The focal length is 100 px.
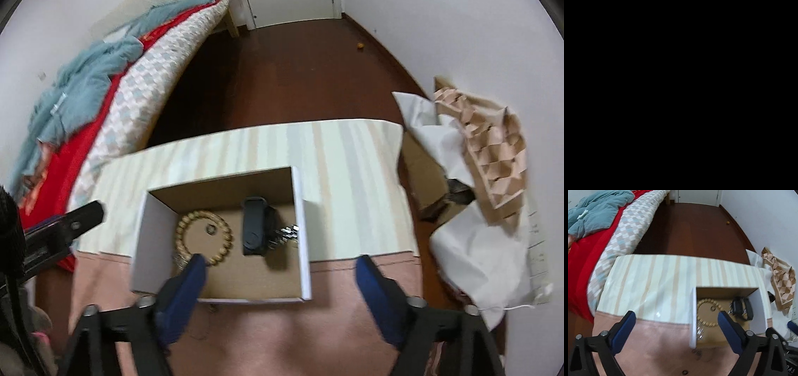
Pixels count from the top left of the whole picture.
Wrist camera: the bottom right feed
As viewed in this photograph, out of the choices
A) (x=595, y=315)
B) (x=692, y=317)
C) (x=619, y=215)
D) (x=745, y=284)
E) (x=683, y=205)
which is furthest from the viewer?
(x=683, y=205)

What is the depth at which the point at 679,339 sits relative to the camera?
212 millimetres

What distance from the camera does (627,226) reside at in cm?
38.5

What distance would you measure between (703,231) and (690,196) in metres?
1.111

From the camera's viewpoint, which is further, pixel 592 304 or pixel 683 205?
pixel 683 205

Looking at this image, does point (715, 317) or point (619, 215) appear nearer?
point (715, 317)

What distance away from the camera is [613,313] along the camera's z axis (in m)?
0.224

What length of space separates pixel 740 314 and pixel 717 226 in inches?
53.12

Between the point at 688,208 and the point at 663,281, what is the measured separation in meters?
1.813

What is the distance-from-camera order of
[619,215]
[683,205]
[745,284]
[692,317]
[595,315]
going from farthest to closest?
1. [683,205]
2. [619,215]
3. [745,284]
4. [595,315]
5. [692,317]

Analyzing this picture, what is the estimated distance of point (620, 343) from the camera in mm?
65

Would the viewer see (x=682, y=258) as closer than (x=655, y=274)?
No

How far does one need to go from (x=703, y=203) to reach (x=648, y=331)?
229.8cm

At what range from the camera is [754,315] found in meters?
0.211

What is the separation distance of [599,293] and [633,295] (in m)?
0.120

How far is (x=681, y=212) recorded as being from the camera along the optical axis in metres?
1.363

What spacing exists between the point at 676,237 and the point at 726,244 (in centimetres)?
56.9

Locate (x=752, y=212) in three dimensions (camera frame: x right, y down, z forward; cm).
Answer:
(84.4, -83.5, 80.5)

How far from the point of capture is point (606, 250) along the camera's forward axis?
0.293 metres

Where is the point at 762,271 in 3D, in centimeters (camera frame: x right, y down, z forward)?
(32.3, -4.3, 33.1)

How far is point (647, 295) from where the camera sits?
25.6 centimetres

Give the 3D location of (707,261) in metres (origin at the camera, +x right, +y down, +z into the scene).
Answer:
(0.080, -0.070, 0.324)

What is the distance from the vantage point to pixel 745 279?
0.988 feet
